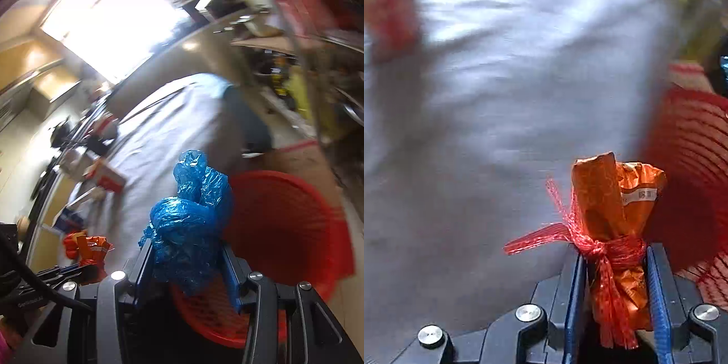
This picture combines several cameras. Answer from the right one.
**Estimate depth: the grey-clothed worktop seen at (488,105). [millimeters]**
210 millimeters

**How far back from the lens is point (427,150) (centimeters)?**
19.5 centimeters

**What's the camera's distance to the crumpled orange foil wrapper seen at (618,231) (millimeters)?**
110 millimeters

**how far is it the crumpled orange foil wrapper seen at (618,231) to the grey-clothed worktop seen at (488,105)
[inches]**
5.4 inches

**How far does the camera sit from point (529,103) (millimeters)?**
212 millimeters

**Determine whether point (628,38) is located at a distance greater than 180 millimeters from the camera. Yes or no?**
Yes

